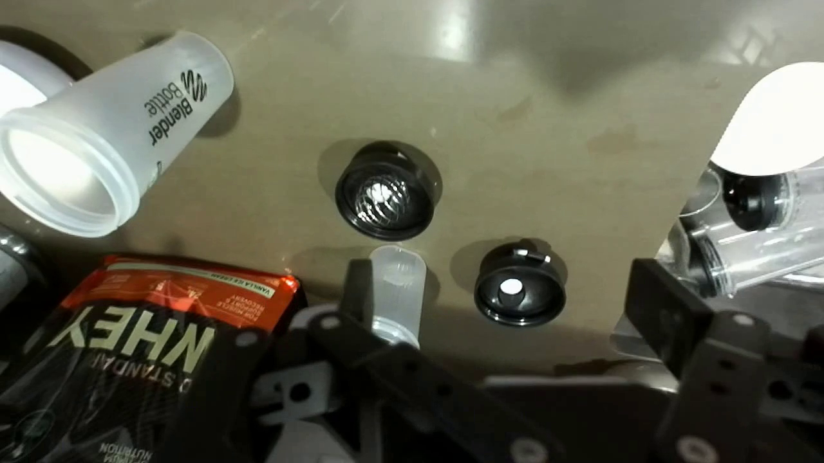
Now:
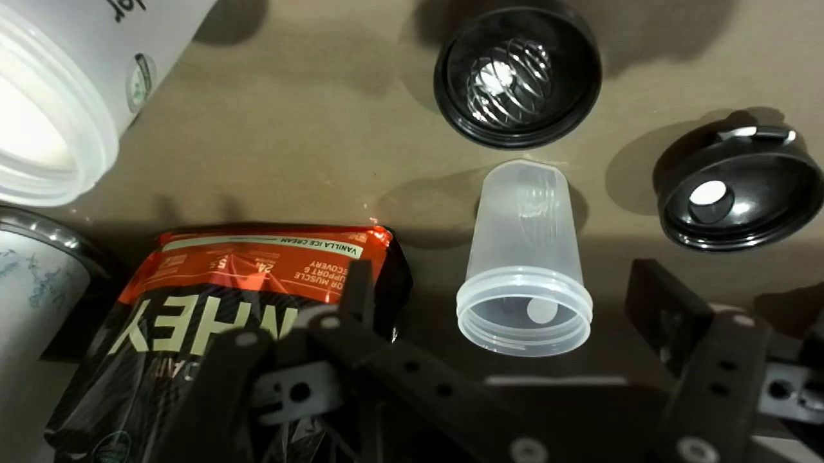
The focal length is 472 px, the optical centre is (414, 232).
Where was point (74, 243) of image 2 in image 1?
[23, 249]
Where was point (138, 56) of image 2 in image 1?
[158, 162]
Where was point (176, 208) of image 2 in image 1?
[127, 237]
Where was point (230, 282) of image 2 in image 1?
[164, 302]
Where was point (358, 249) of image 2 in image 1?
[271, 291]
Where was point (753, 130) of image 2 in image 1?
[526, 252]
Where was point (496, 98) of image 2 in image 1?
[377, 205]
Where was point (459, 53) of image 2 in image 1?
[357, 174]
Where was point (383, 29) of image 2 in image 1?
[311, 150]
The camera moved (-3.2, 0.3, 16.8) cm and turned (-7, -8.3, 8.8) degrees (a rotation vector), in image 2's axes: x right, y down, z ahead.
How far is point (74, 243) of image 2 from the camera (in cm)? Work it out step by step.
Match in image 1: (23, 249)
Lens distortion: small
Without the rotation = (23, 249) rotated by (7, 8.3, -8.8) degrees = (130, 241)
Parallax in x = 130 − 74 = 56 px
Pixels from centre = 130 − 414 = -284 px
Depth = (focal length × move right − pixels from centre × move ahead) ÷ parallax = (472 × (-3.2) − (-284) × 16.8) ÷ 56 = (-1510.4 − (-4771.2)) ÷ 56 = 3260.8 ÷ 56 = 58.2 cm
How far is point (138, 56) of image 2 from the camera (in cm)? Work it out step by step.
Match in image 1: (158, 162)
Lens distortion: small
Without the rotation = (158, 162) rotated by (7, 8.3, -8.8) degrees = (225, 142)
Parallax in x = 225 − 138 = 87 px
Pixels from centre = 225 − 414 = -189 px
Depth = (focal length × move right − pixels from centre × move ahead) ÷ parallax = (472 × (-3.2) − (-189) × 16.8) ÷ 87 = (-1510.4 − (-3175.2)) ÷ 87 = 1664.8 ÷ 87 = 19.1 cm
